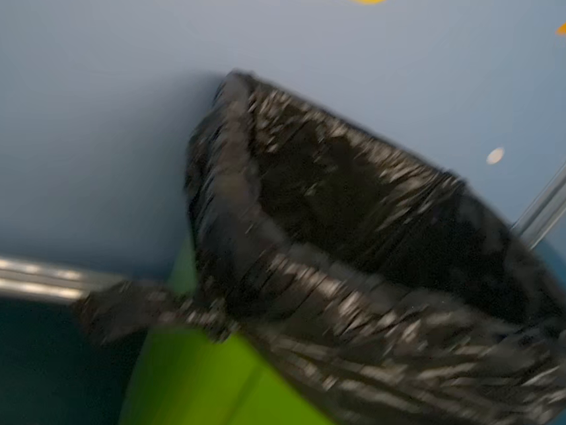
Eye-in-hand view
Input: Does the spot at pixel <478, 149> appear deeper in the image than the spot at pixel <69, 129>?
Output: Yes.
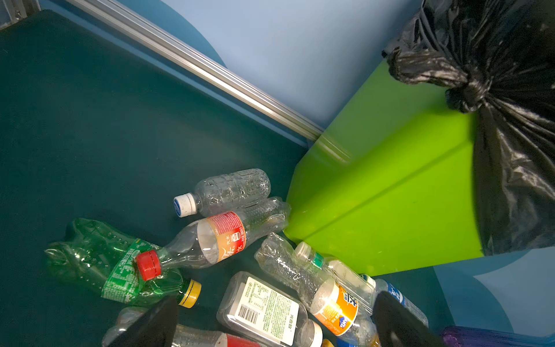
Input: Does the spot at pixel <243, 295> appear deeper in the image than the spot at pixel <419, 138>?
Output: Yes.
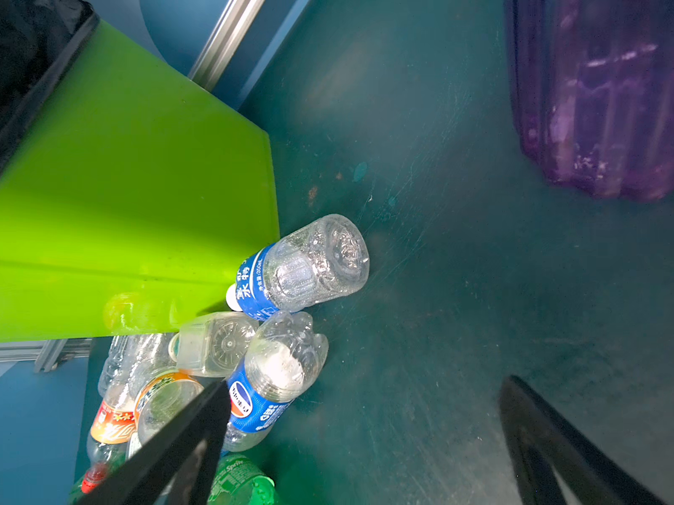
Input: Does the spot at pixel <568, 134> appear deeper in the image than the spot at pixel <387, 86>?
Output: No.
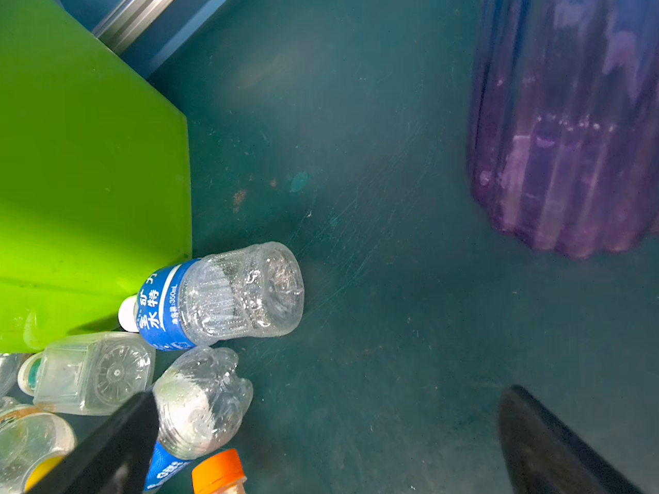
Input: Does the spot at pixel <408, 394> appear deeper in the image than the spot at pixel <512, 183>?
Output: Yes.
